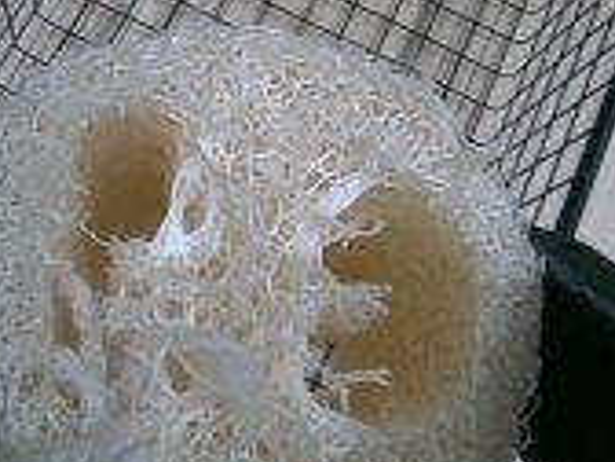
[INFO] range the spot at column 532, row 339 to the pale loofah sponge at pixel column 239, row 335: 3 cm
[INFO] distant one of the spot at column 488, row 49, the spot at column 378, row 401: The spot at column 488, row 49
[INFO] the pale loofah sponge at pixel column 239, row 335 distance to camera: 7 cm
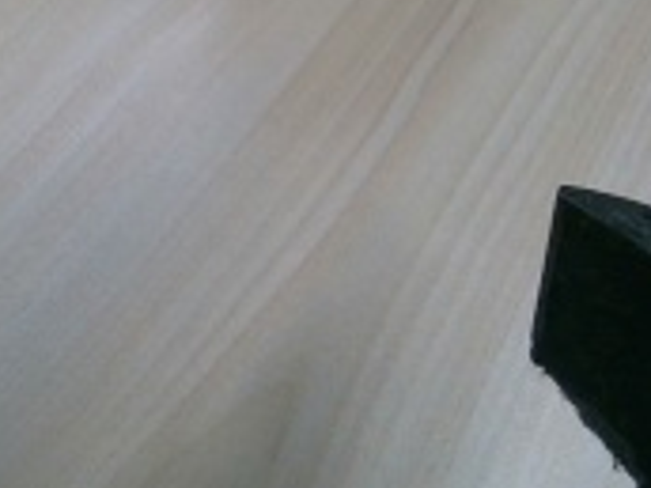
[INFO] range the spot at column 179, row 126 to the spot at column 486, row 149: 7 cm
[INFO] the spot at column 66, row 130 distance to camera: 18 cm
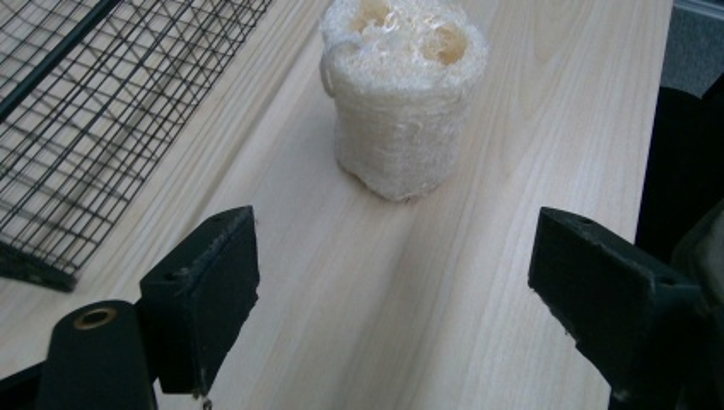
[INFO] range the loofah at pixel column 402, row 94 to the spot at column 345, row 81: 2 cm
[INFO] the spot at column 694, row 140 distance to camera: 31 cm
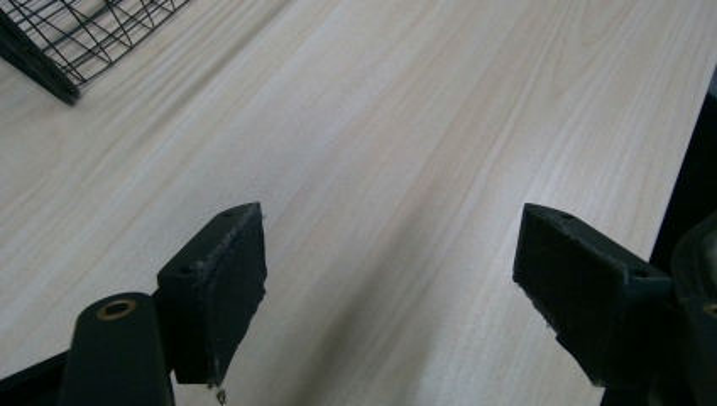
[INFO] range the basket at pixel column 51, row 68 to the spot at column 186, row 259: 13 cm
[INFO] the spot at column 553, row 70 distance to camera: 19 cm
